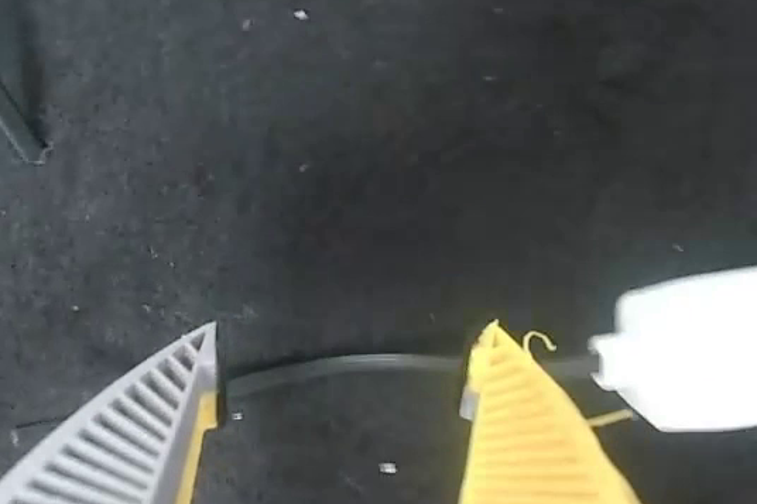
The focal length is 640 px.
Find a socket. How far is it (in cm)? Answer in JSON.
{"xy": [687, 348], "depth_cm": 13.6}
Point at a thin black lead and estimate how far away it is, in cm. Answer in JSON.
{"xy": [342, 364], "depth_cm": 14.9}
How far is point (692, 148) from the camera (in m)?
0.141
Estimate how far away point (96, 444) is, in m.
0.092
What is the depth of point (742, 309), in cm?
13.4
